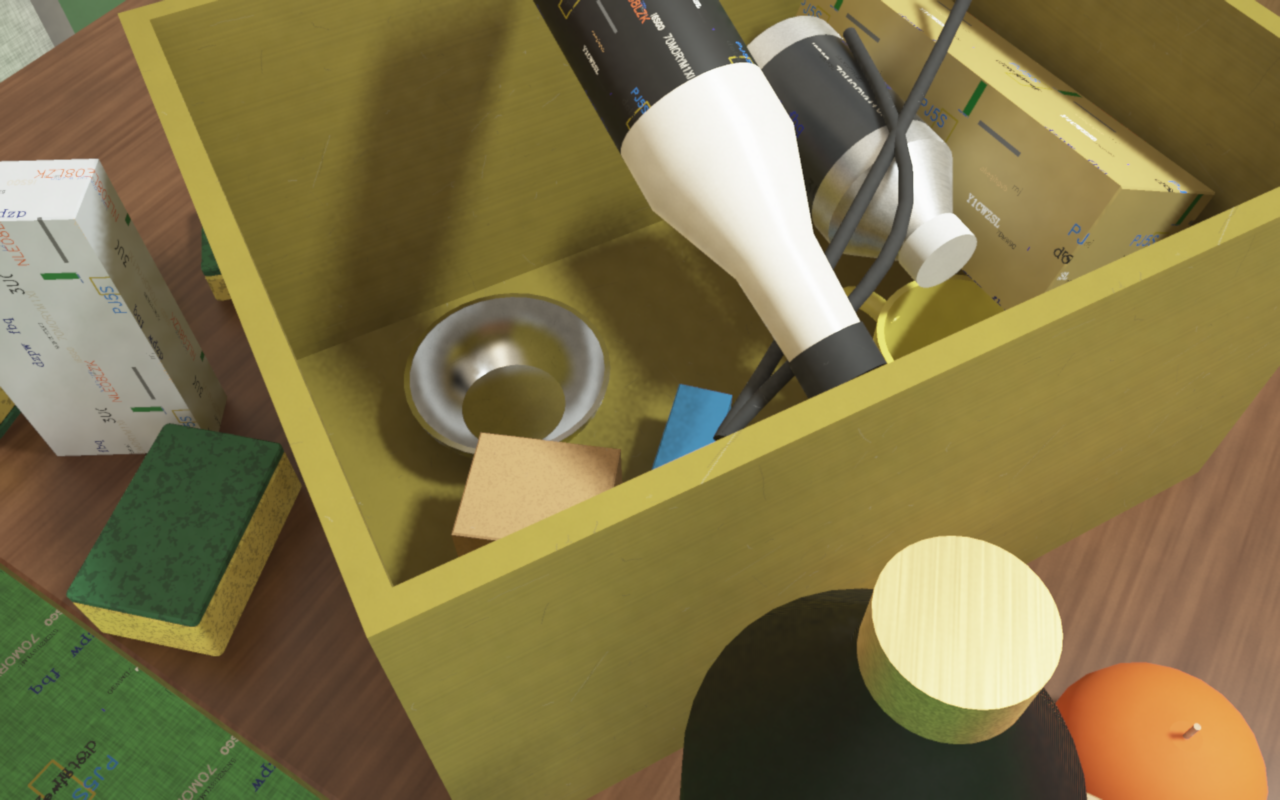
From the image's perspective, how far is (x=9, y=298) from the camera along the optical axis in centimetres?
46.6

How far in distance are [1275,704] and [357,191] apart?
49.2cm

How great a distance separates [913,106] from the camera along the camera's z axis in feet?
1.45

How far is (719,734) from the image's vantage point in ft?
0.74

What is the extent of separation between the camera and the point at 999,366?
33.3 centimetres

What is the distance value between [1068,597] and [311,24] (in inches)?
17.02

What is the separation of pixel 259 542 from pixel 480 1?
27.5 centimetres

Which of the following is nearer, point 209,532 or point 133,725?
point 209,532

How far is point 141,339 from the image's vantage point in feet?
1.61

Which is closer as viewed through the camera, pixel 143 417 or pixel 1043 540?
pixel 1043 540

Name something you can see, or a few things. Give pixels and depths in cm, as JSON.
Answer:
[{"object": "sponge", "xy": [188, 539], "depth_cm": 49.1}, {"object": "bowl", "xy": [507, 372], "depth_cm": 58.7}]

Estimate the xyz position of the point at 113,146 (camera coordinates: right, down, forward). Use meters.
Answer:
(-0.350, -0.168, 0.711)

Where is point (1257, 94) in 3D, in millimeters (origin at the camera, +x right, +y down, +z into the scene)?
(246, -122, 427)

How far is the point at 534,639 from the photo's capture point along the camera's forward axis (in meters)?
0.32

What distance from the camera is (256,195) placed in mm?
507

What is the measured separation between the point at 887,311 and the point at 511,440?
0.18m

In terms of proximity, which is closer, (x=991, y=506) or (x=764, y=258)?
(x=764, y=258)

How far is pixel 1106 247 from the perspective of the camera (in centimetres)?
44.5
